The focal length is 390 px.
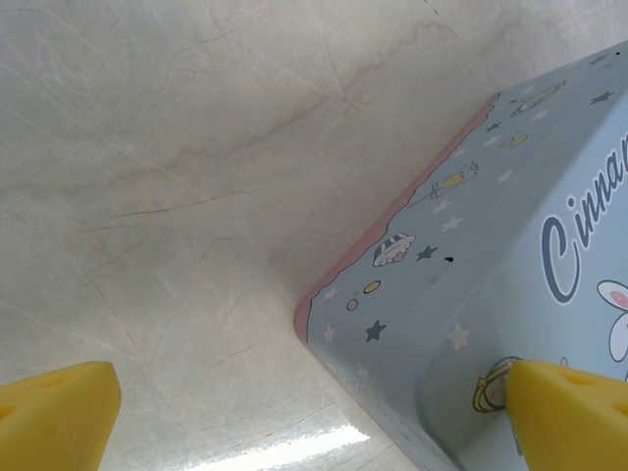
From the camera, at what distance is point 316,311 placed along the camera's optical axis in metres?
0.135

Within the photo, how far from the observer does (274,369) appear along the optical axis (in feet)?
0.480

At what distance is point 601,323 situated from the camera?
10.7 cm

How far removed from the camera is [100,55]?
0.122 m

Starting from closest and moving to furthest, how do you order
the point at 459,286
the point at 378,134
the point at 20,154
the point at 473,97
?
1. the point at 459,286
2. the point at 20,154
3. the point at 378,134
4. the point at 473,97

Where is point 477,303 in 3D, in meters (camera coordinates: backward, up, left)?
(-0.088, -0.015, -0.039)

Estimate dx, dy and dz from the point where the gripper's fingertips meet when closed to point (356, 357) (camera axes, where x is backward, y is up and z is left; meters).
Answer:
(-0.006, 0.004, -0.012)

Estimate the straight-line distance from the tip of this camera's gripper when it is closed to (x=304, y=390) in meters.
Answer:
0.064

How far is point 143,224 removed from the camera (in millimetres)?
127

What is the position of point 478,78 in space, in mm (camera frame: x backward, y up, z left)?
(-193, 80, -86)

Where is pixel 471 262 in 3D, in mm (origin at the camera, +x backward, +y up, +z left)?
(-97, -7, -41)

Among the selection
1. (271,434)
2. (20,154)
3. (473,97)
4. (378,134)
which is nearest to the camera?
(20,154)

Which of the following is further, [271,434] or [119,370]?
[271,434]

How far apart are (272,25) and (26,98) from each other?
0.087 m

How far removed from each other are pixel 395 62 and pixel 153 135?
110 mm

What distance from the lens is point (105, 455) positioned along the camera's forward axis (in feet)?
0.400

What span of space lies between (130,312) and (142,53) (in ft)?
0.282

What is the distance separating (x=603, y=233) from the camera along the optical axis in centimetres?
10.7

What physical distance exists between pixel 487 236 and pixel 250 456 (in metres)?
0.114

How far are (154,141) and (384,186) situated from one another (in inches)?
3.70

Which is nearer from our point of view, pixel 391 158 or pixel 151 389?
pixel 151 389

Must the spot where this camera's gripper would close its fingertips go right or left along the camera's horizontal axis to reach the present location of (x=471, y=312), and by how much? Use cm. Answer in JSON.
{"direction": "right", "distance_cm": 3.6}

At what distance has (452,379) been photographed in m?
0.085

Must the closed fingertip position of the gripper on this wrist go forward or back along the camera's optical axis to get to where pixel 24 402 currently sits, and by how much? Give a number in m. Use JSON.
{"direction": "back", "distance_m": 0.023}

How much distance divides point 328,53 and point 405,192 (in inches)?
2.63

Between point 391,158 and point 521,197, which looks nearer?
point 521,197

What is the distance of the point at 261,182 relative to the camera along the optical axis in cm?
14.5
